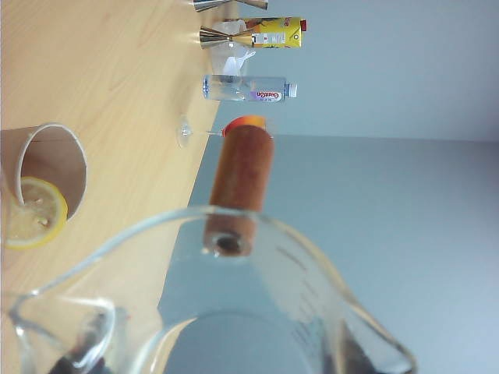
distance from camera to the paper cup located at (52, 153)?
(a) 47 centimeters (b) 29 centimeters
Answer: b
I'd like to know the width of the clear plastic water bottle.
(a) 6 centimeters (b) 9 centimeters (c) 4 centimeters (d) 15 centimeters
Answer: a
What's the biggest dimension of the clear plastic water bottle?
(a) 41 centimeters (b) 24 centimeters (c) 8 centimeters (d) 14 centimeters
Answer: b
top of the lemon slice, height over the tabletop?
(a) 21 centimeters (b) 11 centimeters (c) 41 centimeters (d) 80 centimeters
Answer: b
